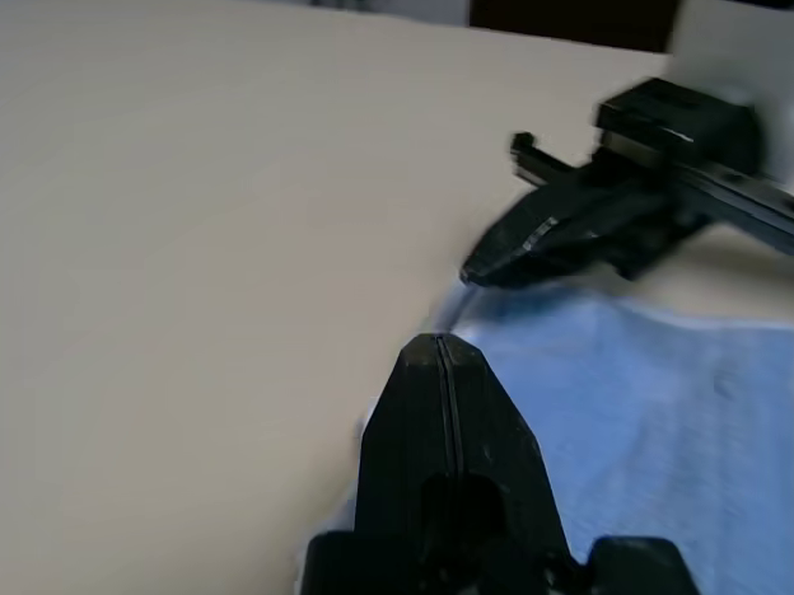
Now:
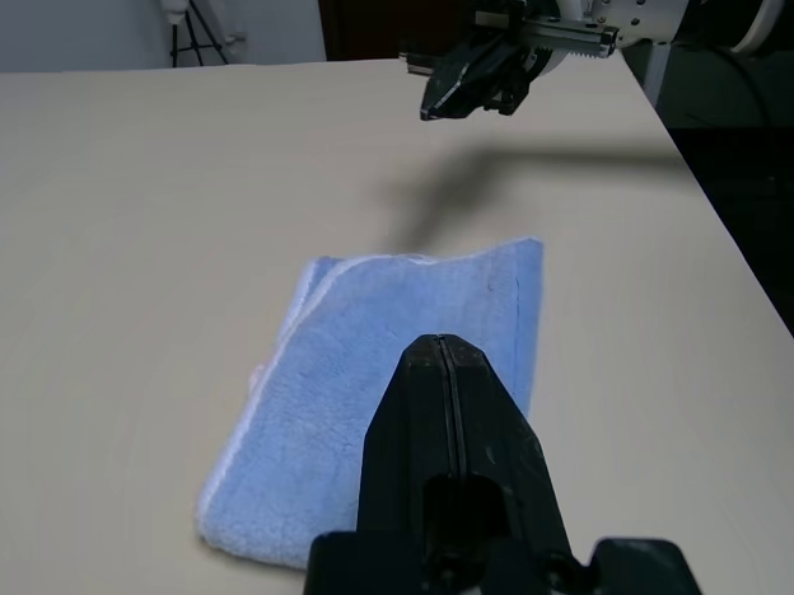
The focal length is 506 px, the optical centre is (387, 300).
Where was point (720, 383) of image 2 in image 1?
out of view
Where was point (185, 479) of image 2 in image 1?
[262, 533]
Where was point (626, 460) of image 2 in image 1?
out of view
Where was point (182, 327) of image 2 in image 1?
[291, 320]
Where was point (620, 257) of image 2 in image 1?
out of view
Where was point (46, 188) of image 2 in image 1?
[179, 119]
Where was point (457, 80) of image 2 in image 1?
moved
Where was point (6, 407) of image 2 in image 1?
[85, 365]
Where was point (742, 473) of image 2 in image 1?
out of view
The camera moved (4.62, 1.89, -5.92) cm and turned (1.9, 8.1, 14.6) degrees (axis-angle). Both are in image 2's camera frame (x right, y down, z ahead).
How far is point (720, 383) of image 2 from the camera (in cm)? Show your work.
Match in image 1: out of view, so can't triangulate
Estimated depth: about 24.8 cm
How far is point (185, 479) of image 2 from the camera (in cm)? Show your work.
Match in image 1: (262, 533)
Lens distortion: small
With the camera's turn undone = (262, 533) rotated by (-1.9, -8.1, -14.6) degrees = (251, 598)
Parallax in y = 598 - 479 = 119 px
Pixels from centre = 598 - 300 = 298 px
Depth = (focal length * move down - pixels from centre * move ahead) / parallax = (506 * 1.89 - 298 * (-5.92)) / 119 = (956.34 - (-1764.16)) / 119 = 2720.5 / 119 = 22.9 cm
